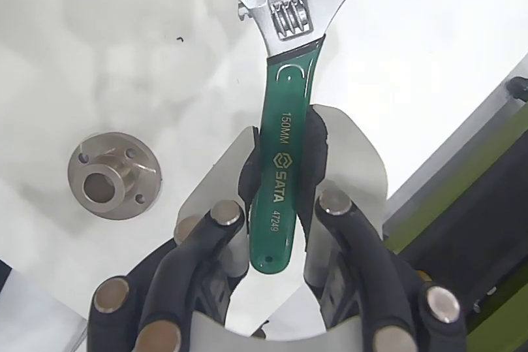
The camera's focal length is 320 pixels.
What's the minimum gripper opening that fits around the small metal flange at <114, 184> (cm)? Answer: ~5.7 centimetres
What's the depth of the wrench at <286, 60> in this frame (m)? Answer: ~0.108 metres
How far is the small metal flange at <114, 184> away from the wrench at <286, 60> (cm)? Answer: ~13.3 centimetres
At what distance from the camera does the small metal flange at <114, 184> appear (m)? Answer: ~0.181 metres
